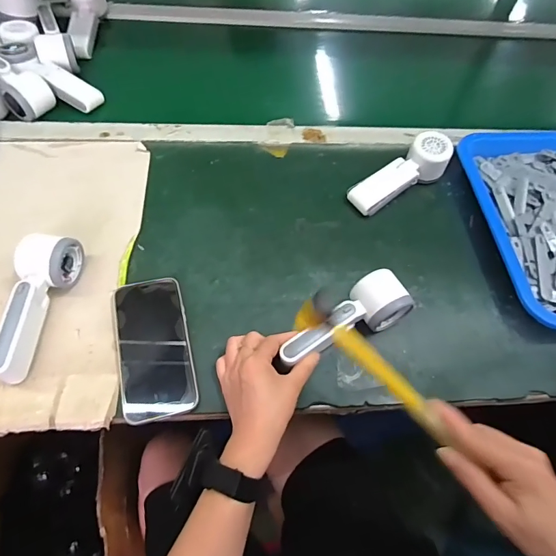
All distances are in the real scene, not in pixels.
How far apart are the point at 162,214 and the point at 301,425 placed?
36.4cm

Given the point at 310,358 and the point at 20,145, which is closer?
the point at 310,358

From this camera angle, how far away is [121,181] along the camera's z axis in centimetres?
57.0

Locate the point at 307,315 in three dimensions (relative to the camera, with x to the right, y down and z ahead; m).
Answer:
(0.027, 0.035, 0.367)

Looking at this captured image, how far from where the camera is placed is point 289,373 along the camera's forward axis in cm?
41.4

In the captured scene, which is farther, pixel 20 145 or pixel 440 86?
pixel 440 86

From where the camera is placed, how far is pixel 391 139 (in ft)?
2.17

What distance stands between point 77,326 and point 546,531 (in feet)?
1.55

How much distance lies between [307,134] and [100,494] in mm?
648

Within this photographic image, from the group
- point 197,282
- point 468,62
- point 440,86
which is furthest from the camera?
point 440,86

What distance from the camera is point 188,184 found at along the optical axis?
1.895 feet

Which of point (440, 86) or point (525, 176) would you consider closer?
point (525, 176)

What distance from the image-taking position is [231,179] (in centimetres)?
58.8

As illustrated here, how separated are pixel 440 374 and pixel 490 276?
0.17 meters

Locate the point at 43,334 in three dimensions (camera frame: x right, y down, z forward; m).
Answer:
(-0.262, 0.063, 0.448)

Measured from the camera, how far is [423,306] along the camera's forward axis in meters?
0.51

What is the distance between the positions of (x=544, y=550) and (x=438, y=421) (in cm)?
10.6

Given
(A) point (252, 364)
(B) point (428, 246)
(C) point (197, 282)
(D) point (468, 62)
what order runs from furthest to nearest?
(D) point (468, 62) → (B) point (428, 246) → (C) point (197, 282) → (A) point (252, 364)

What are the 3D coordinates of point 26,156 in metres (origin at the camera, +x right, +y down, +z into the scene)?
(-0.364, -0.177, 0.581)

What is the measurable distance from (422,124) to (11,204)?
5.329ft

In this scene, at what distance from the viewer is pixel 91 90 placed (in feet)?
2.10

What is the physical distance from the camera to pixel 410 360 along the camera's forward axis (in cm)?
46.7

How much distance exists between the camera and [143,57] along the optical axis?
892 mm
